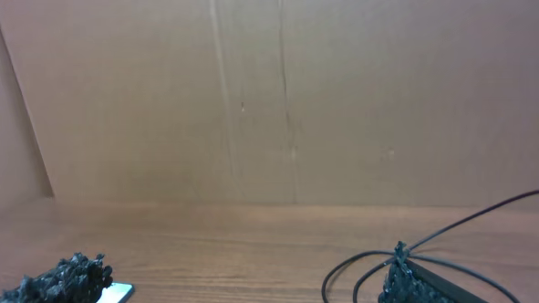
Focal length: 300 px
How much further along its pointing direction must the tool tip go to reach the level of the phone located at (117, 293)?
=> 9.8 in
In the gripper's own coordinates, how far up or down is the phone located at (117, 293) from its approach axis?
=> down by 11.5 in
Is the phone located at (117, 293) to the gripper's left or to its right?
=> left
